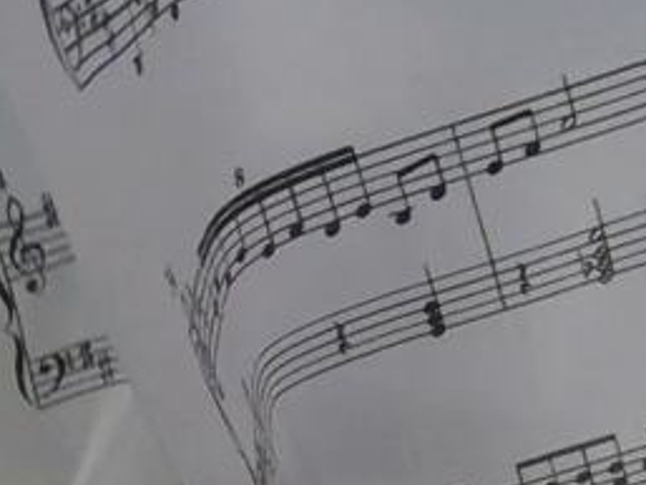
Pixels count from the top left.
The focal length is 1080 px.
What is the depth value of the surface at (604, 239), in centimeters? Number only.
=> 14.6
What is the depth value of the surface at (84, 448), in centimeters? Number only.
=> 14.9
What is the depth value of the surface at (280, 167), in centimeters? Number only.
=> 14.5
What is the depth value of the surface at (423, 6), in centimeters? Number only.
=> 14.1
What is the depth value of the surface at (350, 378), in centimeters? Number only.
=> 15.0
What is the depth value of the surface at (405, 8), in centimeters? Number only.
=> 14.1
